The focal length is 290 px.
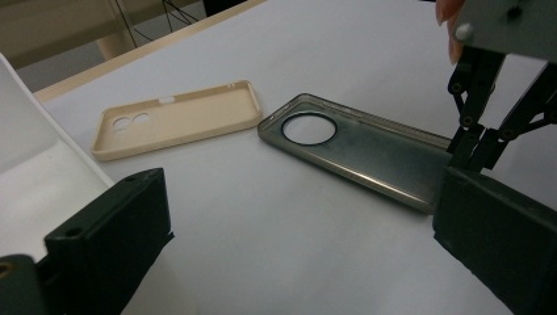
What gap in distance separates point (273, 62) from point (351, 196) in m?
0.239

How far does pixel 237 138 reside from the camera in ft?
0.915

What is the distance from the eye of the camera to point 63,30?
1360mm

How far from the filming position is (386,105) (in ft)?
0.986

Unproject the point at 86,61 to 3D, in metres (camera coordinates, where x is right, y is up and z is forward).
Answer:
(-1.407, 0.711, 2.070)

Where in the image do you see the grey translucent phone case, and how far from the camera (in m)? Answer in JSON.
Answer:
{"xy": [357, 148], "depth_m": 0.256}

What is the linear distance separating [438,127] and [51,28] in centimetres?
170.5

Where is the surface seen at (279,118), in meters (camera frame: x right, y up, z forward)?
(0.001, 0.041, 0.296)

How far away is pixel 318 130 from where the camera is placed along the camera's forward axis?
279 millimetres

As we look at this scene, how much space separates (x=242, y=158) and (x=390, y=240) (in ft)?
0.455

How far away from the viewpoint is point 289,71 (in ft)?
1.203

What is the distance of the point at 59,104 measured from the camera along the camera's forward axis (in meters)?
0.353

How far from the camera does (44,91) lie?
0.430 m

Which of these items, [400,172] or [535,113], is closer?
[535,113]

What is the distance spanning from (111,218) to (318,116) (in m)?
0.250

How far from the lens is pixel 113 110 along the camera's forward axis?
317 mm

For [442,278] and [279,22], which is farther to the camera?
[279,22]

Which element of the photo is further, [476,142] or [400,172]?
[400,172]
